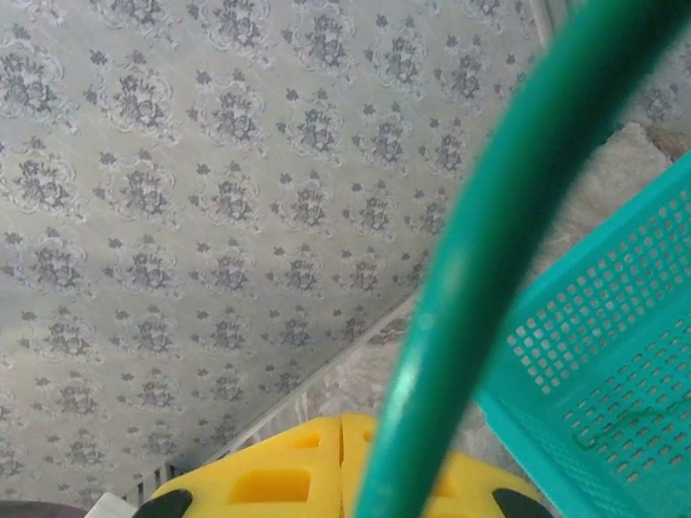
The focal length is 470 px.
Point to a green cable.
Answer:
(480,234)

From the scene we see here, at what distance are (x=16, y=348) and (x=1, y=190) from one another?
17.3cm

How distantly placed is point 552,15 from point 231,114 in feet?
1.21

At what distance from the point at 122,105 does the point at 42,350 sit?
0.28 meters

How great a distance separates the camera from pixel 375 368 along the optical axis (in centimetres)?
54.5

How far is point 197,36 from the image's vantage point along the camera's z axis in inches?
16.23

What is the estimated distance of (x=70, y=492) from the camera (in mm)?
593

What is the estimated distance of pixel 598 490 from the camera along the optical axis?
31.3 cm

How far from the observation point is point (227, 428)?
2.118 ft

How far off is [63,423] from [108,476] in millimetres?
112

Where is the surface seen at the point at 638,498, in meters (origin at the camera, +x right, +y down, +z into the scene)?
(0.210, 0.172, 0.339)

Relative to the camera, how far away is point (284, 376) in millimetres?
639

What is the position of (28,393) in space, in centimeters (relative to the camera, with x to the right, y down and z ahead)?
(-34.8, 14.7, 50.6)

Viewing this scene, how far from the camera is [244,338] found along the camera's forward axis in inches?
23.01

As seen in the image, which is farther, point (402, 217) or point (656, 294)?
point (402, 217)

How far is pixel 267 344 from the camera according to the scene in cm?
60.3

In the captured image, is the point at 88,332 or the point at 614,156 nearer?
the point at 88,332

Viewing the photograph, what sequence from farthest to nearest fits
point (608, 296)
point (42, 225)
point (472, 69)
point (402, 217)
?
1. point (402, 217)
2. point (472, 69)
3. point (42, 225)
4. point (608, 296)
